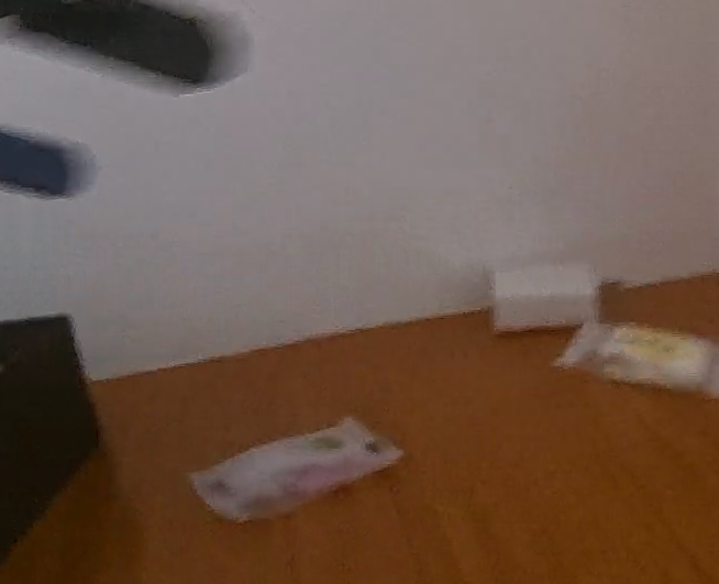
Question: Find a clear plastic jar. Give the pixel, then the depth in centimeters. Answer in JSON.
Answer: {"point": null, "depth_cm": null}

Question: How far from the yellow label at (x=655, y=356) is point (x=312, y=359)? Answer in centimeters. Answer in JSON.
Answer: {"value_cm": 15}

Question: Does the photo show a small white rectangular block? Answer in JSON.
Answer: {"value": true}

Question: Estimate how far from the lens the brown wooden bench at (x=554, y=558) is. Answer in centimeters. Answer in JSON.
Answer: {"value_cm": 21}

